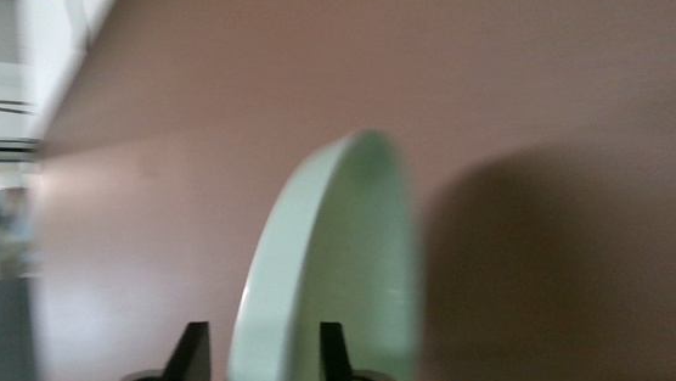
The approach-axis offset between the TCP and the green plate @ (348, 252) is 5.7 cm.
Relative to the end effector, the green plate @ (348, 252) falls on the right.
